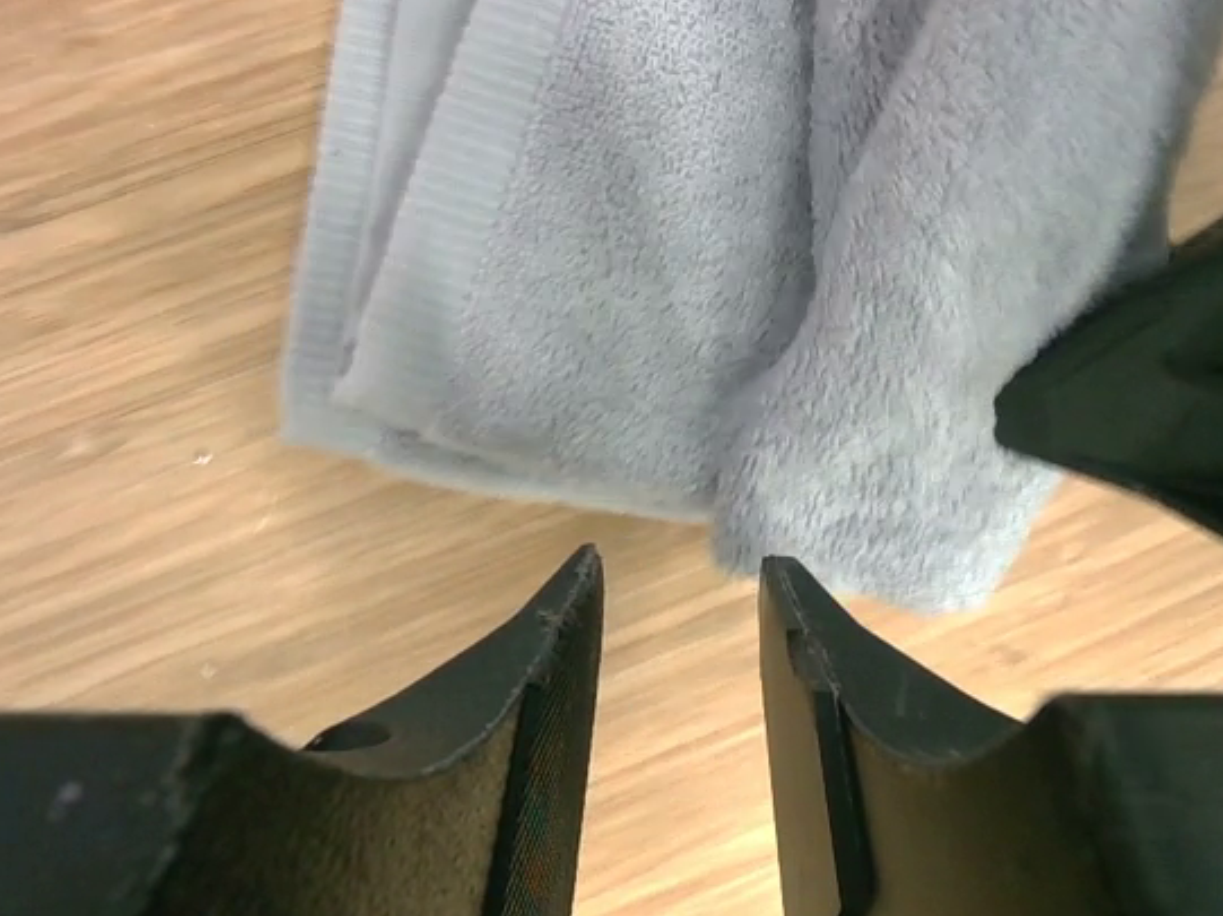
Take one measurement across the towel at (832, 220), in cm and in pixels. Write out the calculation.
Actual size ≈ 13.5 cm
Endpoints: (321, 134), (1139, 273)
Apparent size = sqrt((1139 - 321)^2 + (273 - 134)^2) = 830 px
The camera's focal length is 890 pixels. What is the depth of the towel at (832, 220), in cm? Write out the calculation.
Depth = focal length * actual size / apparent size = 890 * 13.5 / 830 = 14.5 cm
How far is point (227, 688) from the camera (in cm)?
17.5
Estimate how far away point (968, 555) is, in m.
0.162
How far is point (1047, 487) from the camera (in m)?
0.162
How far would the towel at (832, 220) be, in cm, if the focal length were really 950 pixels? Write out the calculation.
Depth = focal length * actual size / apparent size = 950 * 13.5 / 830 = 15.5 cm
